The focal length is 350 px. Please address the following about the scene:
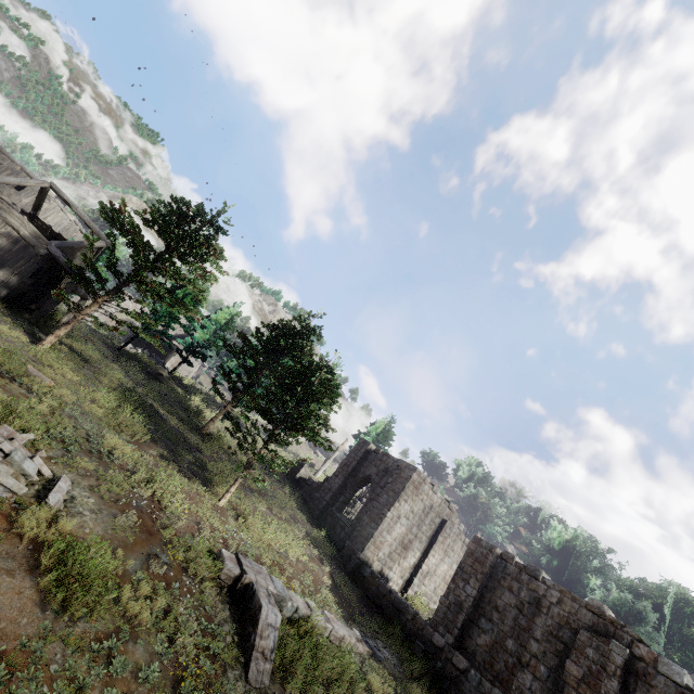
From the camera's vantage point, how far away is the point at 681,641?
123 ft

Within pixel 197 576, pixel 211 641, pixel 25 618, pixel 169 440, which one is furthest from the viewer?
pixel 169 440

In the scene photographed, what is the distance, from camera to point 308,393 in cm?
1539

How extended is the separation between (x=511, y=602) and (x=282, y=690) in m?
10.3

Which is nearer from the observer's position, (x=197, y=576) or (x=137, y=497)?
(x=197, y=576)

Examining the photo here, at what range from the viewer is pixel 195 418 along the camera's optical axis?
84.1 feet

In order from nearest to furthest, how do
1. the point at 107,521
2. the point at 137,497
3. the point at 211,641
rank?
the point at 211,641, the point at 107,521, the point at 137,497

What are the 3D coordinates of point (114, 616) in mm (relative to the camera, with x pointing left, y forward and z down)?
(4375, 6527, 5069)

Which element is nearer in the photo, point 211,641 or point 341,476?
point 211,641

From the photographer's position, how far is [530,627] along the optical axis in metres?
13.2

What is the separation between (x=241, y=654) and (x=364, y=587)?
1166cm

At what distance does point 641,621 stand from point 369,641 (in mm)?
33930

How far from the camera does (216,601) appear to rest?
9.03m

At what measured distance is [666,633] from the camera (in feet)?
124

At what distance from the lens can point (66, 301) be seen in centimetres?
1584

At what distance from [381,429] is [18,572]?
3666cm

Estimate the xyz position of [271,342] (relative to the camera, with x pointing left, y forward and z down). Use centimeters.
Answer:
(516, 2375, -33)

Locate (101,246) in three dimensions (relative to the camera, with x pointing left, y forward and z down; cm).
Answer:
(1698, 2398, -693)

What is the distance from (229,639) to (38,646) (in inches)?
168

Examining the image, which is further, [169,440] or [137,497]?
[169,440]

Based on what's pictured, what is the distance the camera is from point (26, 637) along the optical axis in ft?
17.2

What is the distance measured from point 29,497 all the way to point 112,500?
6.50 feet

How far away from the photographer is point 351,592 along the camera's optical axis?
16594 millimetres
